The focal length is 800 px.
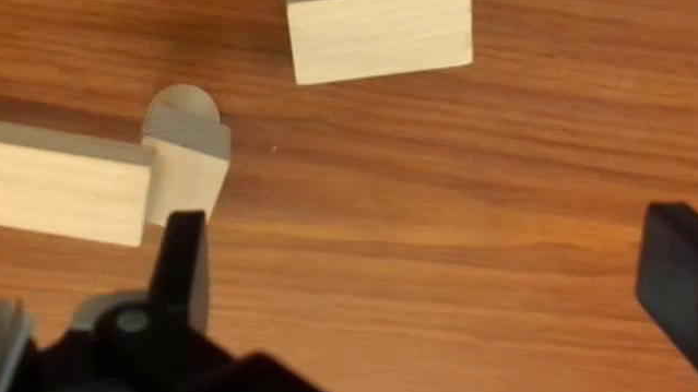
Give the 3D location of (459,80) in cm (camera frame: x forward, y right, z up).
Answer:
(33.7, 4.6, 4.9)

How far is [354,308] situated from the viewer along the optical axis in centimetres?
39.4

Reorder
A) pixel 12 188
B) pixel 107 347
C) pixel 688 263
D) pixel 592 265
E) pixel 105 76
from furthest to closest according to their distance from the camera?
pixel 592 265, pixel 105 76, pixel 12 188, pixel 688 263, pixel 107 347

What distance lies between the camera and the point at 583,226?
380 mm

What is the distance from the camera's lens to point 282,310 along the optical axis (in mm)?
392

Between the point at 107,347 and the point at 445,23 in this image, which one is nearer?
the point at 107,347

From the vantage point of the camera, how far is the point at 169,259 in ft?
0.431

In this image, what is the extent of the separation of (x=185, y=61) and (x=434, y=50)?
4.14 inches

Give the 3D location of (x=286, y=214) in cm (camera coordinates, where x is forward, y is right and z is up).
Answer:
(36.5, -2.9, -0.8)

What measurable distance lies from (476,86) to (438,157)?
1.44 inches

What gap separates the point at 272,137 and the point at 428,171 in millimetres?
72

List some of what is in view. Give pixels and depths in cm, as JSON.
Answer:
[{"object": "brown tabletop", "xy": [422, 322], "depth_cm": 40.0}]

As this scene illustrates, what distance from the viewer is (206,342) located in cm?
10.9

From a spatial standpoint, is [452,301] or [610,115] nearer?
[610,115]

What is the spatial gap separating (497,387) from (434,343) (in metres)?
0.044

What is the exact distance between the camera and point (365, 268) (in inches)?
15.09

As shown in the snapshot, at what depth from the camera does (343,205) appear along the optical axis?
366mm

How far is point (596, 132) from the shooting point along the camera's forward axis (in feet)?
1.164
